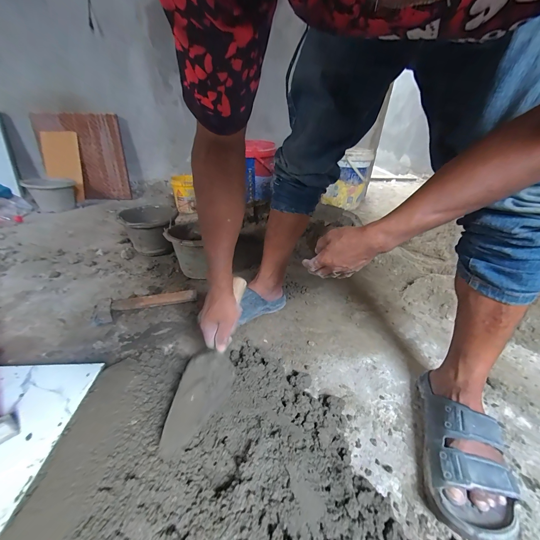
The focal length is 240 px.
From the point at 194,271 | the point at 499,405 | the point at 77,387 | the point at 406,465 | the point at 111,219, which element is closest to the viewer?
the point at 406,465

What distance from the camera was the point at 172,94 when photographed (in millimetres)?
1553

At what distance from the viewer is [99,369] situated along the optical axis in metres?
0.473

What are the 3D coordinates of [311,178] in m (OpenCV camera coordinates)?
(0.090, -0.198, 0.513)

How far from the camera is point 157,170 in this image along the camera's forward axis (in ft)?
5.636

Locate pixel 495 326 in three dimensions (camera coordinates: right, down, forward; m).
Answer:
(0.352, 0.088, 0.370)

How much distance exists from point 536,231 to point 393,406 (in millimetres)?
380

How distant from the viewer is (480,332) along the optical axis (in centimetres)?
38.9

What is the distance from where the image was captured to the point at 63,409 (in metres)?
0.404

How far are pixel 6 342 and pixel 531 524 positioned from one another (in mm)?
1018

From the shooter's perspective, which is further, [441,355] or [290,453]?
[441,355]

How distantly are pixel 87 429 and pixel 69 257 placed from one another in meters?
0.783

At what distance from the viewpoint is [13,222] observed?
1.145m

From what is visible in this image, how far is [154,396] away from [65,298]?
1.672 ft

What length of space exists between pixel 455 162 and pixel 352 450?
0.468 meters

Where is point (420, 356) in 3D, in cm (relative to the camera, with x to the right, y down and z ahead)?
(37.5, 21.4, 59.0)

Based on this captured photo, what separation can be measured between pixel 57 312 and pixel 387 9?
88.2cm

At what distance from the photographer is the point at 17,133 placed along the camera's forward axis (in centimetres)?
162.2

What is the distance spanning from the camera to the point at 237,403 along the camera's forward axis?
428mm

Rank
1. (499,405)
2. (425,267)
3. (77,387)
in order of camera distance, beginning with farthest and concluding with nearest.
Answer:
(425,267), (499,405), (77,387)

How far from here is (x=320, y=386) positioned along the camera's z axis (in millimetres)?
507

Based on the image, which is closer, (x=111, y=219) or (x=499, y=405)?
(x=499, y=405)

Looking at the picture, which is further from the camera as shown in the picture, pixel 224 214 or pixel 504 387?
pixel 504 387
